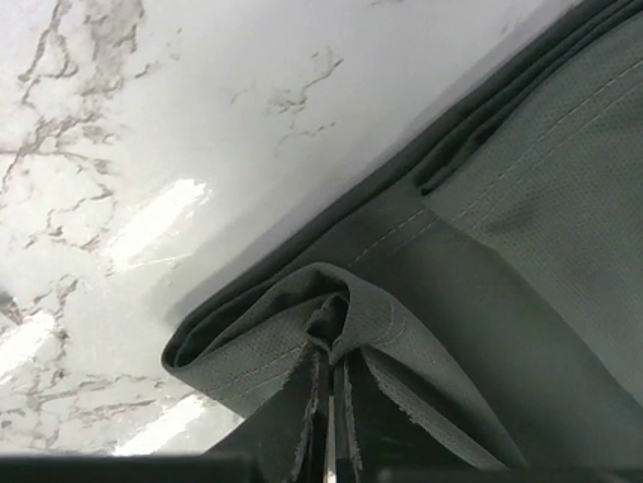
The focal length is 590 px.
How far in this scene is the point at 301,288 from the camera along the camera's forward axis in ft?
0.505

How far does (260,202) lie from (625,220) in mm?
103

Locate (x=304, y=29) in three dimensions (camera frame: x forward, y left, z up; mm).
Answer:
(132, 4, 46)

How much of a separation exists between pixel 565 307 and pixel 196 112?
12.4 centimetres

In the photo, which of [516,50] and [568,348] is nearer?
[516,50]

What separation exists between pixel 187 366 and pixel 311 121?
8.0 centimetres

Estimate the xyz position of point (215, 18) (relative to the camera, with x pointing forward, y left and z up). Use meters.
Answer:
(0.128, 0.022, 0.047)

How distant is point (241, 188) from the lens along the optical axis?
152mm

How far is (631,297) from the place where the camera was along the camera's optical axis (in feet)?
0.586

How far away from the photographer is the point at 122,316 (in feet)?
0.558

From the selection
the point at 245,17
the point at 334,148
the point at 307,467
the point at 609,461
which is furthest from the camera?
the point at 609,461

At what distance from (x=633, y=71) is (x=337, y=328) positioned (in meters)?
0.094

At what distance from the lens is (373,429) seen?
8.8 centimetres

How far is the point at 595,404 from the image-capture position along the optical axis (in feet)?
0.696

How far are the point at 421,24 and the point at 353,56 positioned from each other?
0.017 meters

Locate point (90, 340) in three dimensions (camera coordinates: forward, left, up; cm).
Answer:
(17.4, 6.8, -2.9)

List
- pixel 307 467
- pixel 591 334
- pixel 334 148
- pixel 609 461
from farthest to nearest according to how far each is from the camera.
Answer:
pixel 609 461 → pixel 591 334 → pixel 334 148 → pixel 307 467

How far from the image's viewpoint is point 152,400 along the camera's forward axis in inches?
7.55

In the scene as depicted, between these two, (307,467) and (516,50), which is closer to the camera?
(307,467)

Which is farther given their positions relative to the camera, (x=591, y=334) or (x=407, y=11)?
(x=591, y=334)

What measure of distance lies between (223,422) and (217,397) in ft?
0.121

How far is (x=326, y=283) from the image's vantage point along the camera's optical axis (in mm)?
149

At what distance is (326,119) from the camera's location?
0.474ft
